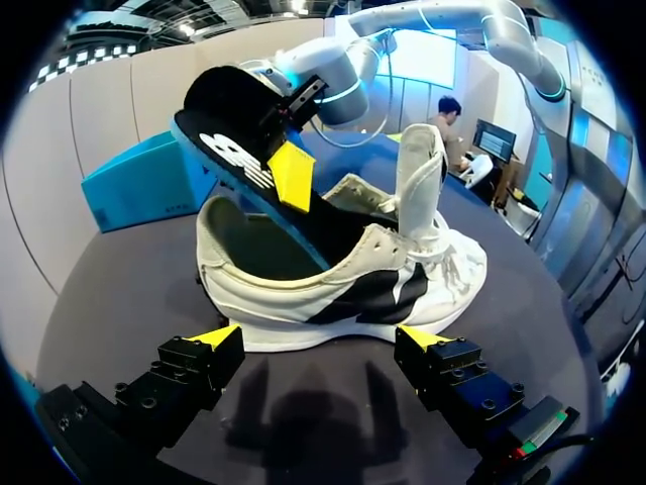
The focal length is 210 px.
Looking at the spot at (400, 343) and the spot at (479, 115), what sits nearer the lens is the spot at (400, 343).
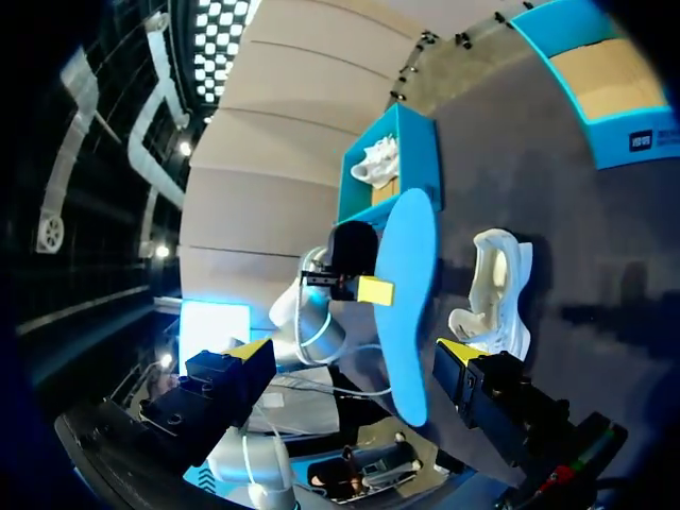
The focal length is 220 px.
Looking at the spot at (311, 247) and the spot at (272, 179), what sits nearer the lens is the spot at (272, 179).
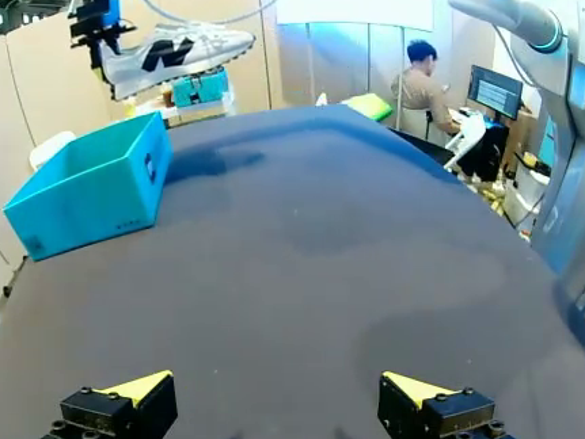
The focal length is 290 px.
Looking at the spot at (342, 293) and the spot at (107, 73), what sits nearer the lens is the spot at (342, 293).
